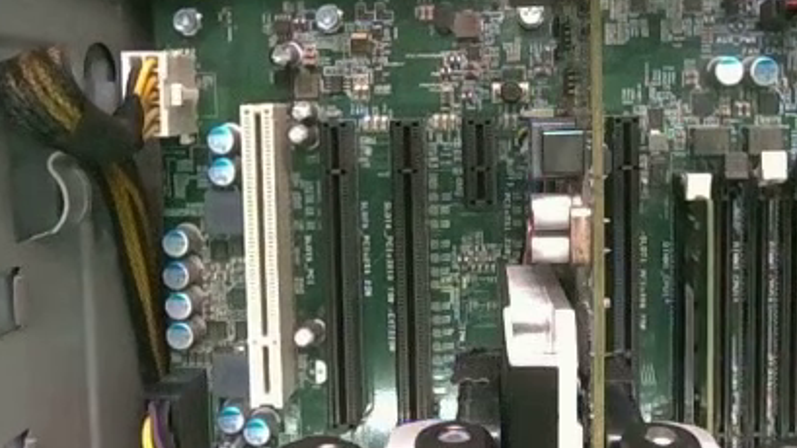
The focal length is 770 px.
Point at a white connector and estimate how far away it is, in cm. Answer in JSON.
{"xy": [174, 65], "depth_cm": 20.7}
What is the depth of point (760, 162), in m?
0.205
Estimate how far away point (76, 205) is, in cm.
18.3
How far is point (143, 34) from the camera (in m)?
0.225
